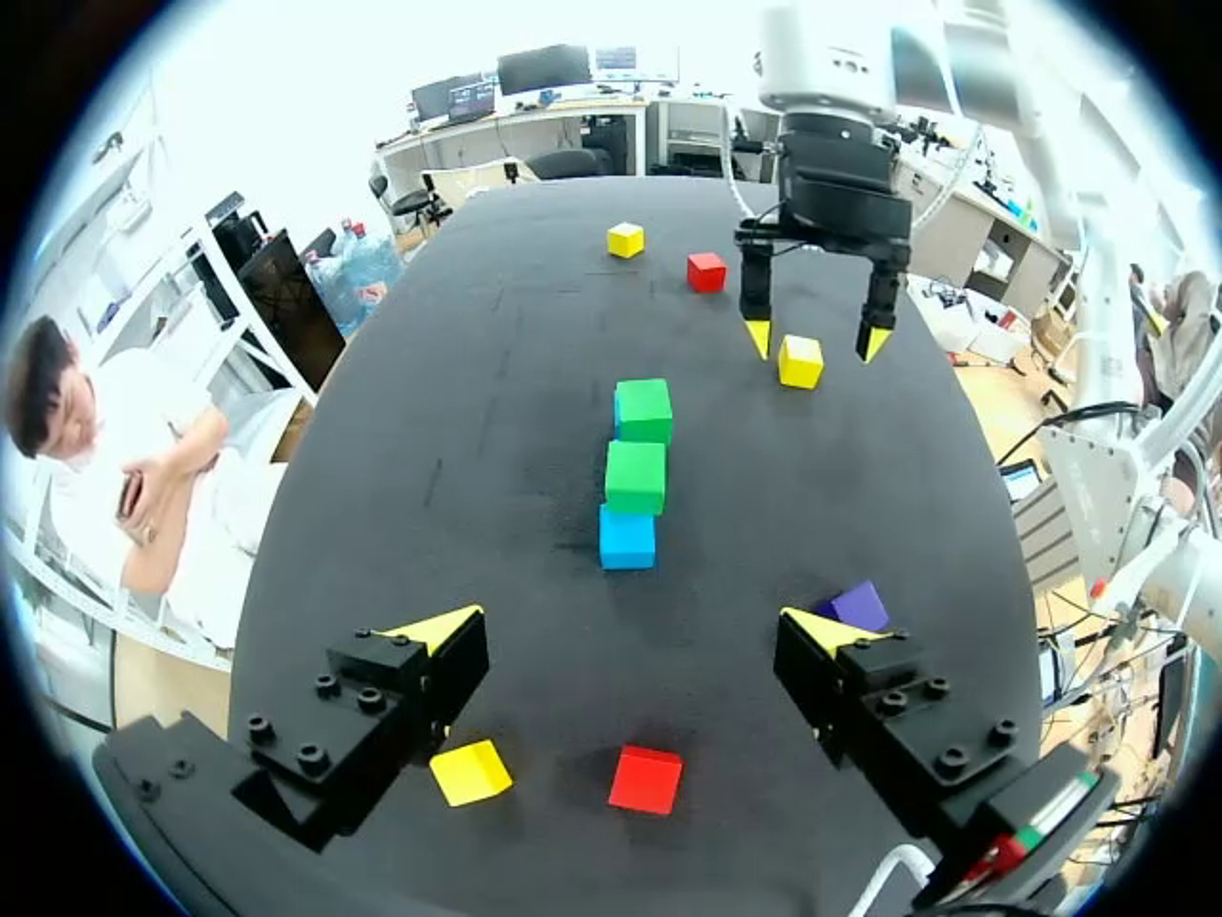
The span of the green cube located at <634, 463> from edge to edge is 1.2 inches.
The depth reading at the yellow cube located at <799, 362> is 11.4 inches.
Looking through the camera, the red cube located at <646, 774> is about 6.0 inches away.
